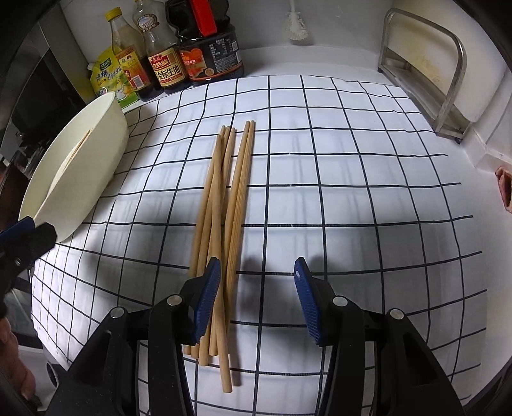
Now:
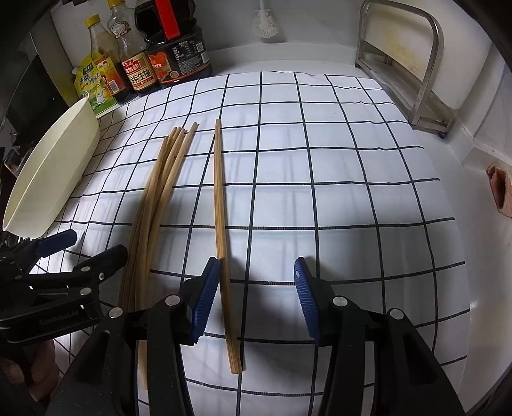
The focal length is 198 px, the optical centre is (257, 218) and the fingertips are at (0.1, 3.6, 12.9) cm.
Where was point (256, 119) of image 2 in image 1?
[302, 123]
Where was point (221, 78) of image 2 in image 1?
[262, 78]
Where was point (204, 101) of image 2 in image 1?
[248, 101]
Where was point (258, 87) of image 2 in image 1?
[299, 90]
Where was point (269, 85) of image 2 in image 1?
[310, 89]
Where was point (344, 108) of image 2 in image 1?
[381, 116]
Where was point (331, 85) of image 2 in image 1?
[365, 92]
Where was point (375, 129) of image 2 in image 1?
[408, 137]
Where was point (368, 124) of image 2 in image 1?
[402, 133]
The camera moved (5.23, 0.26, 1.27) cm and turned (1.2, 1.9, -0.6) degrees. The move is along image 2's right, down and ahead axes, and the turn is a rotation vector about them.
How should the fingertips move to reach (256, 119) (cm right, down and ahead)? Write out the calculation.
Match in image 1: (302, 123)
Lens distortion: too large to triangulate
Estimated depth: about 19.5 cm
Right of the camera: about -0.1 cm
Down from the camera: about -10.7 cm
Offset = (right, down, depth) - fingertips = (-0.1, -10.7, 19.5) - (0.1, 3.6, 12.9) = (-0.2, -14.3, 6.6) cm
Would closing now pinch that exact spot? no
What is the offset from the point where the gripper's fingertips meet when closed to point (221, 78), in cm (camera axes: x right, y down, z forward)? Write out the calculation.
Match in image 1: (262, 78)
Lens distortion: too large to triangulate
Estimated depth: about 22.6 cm
Right of the camera: about -5.1 cm
Down from the camera: about -20.0 cm
Offset = (right, down, depth) - fingertips = (-5.1, -20.0, 22.6) - (0.1, 3.6, 12.9) = (-5.2, -23.6, 9.7) cm
Would closing now pinch that exact spot? no
